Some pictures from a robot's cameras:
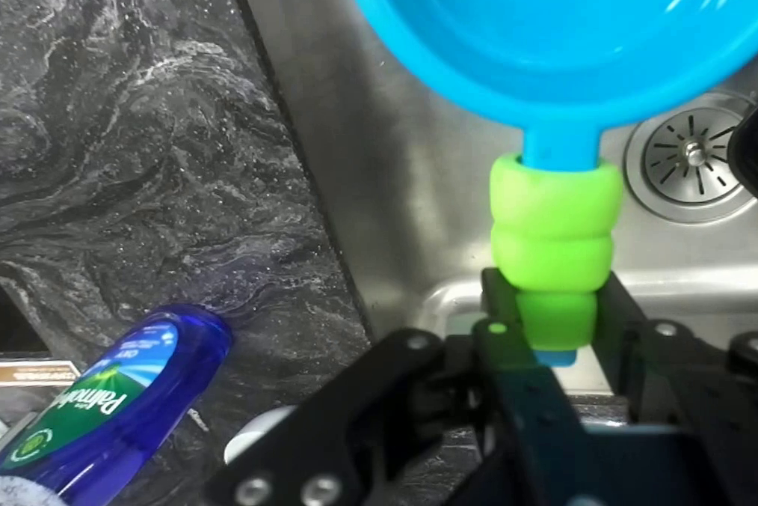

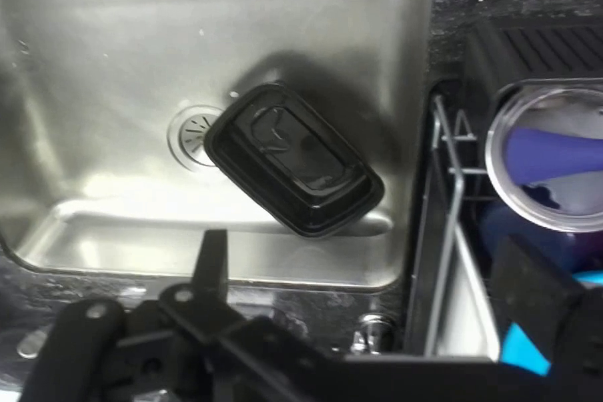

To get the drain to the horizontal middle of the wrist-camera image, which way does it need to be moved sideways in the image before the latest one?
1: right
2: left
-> 2
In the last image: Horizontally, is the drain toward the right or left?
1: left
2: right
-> 1
